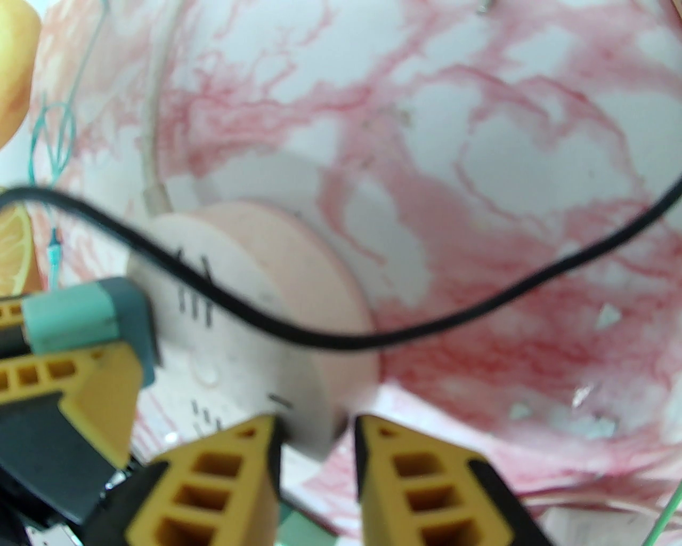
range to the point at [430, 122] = 0.08 meters
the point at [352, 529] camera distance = 0.14 meters
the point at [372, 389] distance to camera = 0.10 meters
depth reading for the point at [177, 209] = 0.14 meters
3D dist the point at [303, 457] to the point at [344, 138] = 0.09 meters
